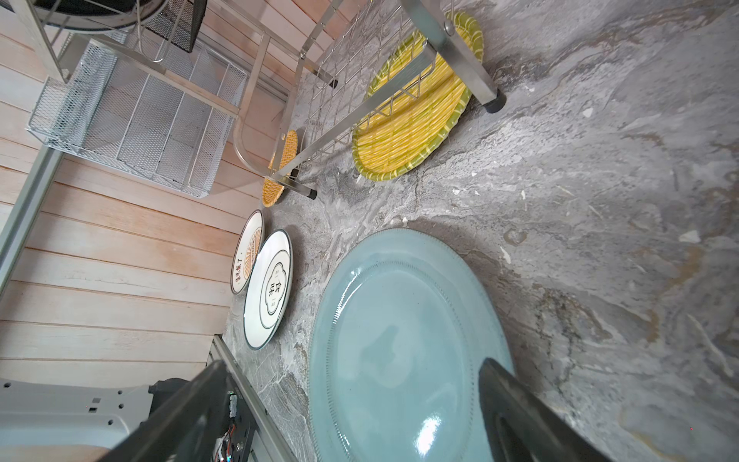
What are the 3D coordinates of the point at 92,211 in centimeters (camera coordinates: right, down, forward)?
(-60.4, -3.4, 60.5)

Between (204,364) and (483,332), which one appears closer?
(483,332)

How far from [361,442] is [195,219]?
27.55 inches

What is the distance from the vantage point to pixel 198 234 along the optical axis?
73.1cm

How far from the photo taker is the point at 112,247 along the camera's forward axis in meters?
0.625

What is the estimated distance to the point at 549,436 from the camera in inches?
2.43

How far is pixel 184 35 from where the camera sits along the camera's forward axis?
586 mm

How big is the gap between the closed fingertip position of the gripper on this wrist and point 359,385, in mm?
178

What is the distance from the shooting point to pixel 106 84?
0.582 m

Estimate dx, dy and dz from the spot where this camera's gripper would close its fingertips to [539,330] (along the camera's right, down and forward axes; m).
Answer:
(0.114, 0.008, 0.060)

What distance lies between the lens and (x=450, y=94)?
244 millimetres

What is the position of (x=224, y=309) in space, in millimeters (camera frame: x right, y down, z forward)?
(-375, 230, 767)

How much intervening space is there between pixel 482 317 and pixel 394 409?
11.0 cm

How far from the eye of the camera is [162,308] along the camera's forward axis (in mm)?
681

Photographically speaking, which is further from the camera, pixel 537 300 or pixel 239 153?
pixel 239 153

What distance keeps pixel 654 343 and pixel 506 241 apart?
81 mm

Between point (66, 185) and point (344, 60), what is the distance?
2.190ft

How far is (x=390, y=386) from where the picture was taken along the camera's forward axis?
0.221 m

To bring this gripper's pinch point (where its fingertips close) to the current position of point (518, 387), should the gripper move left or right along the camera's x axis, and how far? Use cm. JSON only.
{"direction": "right", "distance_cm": 4.9}

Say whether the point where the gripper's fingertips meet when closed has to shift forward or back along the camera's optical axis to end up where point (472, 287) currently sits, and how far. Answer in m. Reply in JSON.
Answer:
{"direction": "forward", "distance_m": 0.077}

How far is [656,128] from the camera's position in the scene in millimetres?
139

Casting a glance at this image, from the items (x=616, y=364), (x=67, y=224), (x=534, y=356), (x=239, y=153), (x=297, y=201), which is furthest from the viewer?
(x=67, y=224)

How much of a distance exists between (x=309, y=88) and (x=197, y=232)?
480 mm

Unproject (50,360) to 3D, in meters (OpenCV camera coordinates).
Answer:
(-0.656, 0.275, 0.563)

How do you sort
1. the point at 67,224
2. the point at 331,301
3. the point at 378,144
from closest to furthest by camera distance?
the point at 331,301 → the point at 378,144 → the point at 67,224

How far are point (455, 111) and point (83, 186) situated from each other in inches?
31.45

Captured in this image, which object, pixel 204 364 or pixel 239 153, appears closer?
pixel 239 153
